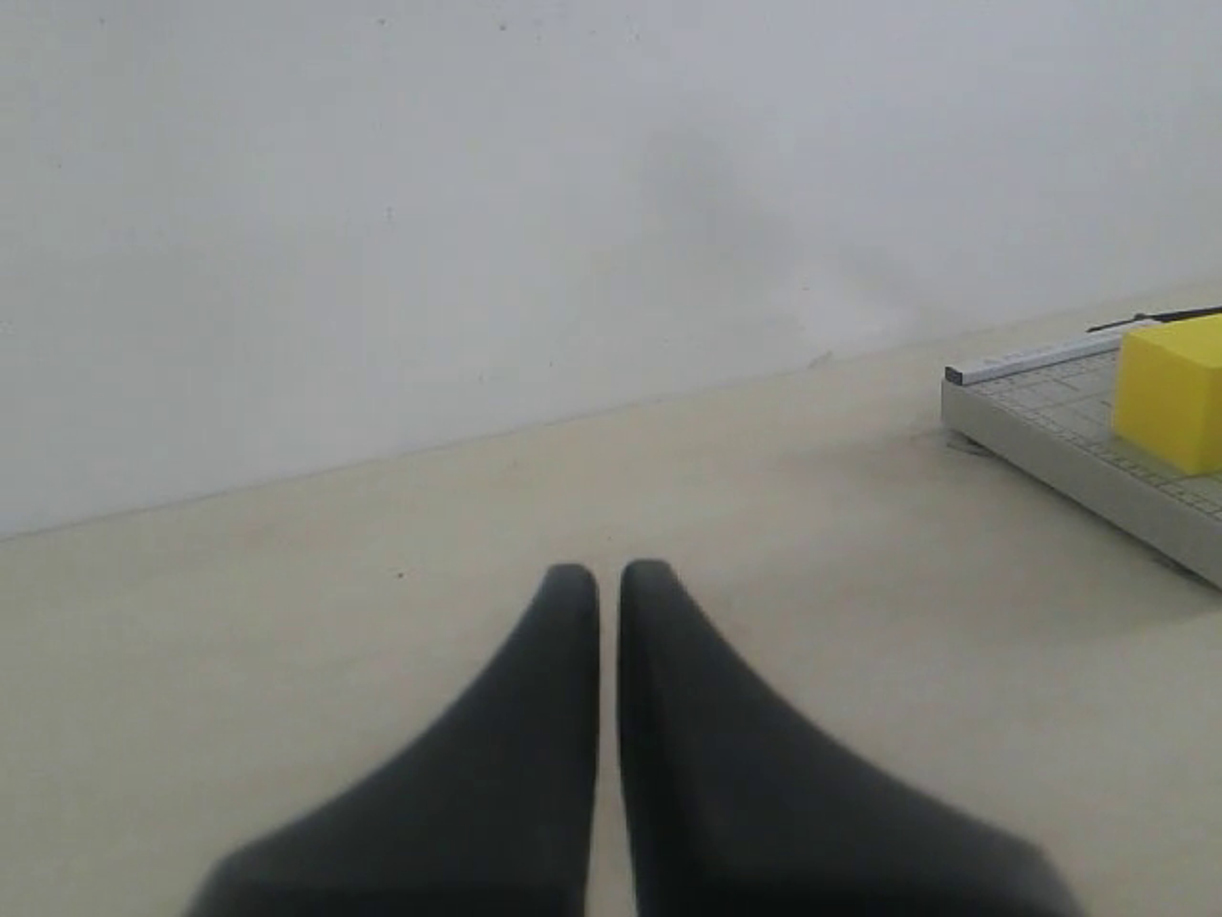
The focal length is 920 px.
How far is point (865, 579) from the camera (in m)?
0.487
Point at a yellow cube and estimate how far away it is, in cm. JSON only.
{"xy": [1169, 383], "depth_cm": 47.6}
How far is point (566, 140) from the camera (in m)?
0.634
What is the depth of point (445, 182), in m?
0.624
